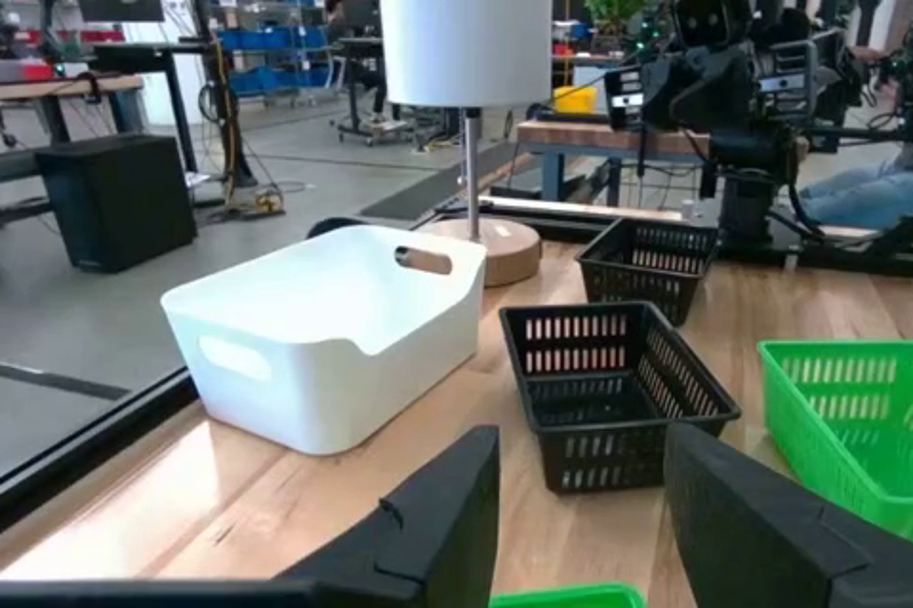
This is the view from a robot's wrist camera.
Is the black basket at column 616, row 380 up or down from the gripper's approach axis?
down
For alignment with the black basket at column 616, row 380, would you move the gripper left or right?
right
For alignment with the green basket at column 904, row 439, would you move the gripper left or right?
right
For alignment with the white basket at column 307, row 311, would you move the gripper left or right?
left
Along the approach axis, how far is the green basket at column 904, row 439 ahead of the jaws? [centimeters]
approximately 24.3 centimeters
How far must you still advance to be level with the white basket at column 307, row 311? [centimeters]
approximately 33.7 centimeters
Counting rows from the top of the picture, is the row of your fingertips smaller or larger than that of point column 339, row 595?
smaller
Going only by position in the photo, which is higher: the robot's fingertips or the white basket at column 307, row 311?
the white basket at column 307, row 311
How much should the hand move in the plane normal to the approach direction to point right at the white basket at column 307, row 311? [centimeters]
left by 17.8 centimeters, then down by 7.3 centimeters
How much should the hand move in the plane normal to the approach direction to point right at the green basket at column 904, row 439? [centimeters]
right by 21.9 centimeters, then down by 12.7 centimeters
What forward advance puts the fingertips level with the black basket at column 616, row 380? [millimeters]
approximately 313 millimeters
